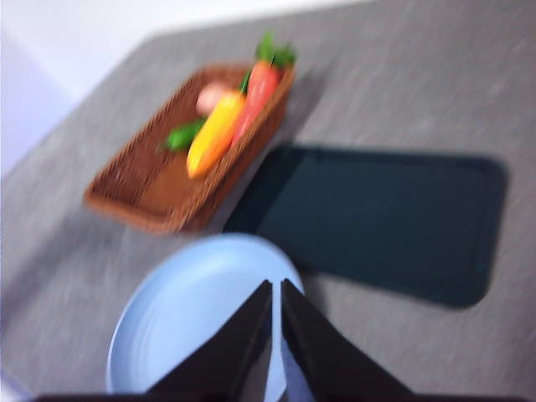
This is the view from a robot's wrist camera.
From the camera's view, which side of the corn, left or right, is farther from the gripper?
(A) left
(B) right
-> (A)
Suppose a robot drags the flat black tray at column 377, row 218 a little to the left. Relative to the image, is that away from the centre or toward the centre?
(A) toward the centre
(B) away from the centre
-> (A)
To approach the corn from its side facing away from the gripper, should you come in from the right or left, in the camera's view?
(A) right
(B) left
-> (B)
